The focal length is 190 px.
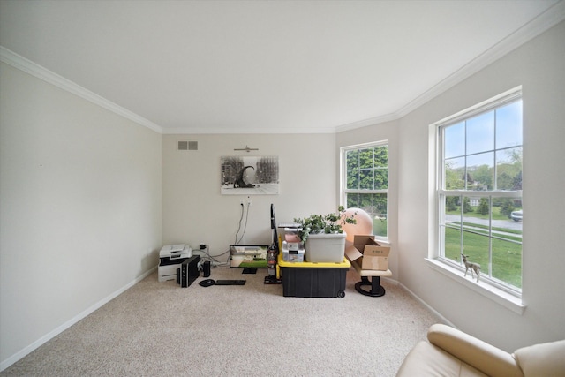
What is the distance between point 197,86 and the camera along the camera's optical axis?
1.99 metres

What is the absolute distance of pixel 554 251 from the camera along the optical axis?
3.80ft

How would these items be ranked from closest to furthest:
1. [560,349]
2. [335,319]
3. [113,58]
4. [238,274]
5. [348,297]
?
[560,349], [113,58], [335,319], [348,297], [238,274]

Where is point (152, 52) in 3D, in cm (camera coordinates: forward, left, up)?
(147, 101, 106)

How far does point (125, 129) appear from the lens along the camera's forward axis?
2.61m

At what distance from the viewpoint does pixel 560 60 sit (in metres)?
1.14

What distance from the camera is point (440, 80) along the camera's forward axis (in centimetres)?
190

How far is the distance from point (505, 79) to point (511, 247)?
1279 mm

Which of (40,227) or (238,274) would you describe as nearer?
(40,227)

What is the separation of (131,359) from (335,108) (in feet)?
10.8

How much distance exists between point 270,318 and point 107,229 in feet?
7.29

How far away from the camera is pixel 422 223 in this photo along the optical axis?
2268mm

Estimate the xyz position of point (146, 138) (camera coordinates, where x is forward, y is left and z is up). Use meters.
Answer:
(3.01, 2.15, 0.80)

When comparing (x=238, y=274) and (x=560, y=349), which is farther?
(x=238, y=274)

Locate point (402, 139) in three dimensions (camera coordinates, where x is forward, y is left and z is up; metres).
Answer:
(2.61, -1.65, 0.67)

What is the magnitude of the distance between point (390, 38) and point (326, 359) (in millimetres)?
2462

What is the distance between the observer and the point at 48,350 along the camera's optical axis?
5.26ft

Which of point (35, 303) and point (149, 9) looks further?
point (35, 303)

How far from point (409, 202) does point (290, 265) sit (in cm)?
176

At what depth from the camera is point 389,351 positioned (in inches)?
62.5

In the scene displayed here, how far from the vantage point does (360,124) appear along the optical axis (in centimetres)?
303

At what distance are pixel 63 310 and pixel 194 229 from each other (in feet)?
5.56

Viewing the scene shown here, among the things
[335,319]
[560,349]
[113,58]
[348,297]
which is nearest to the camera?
[560,349]
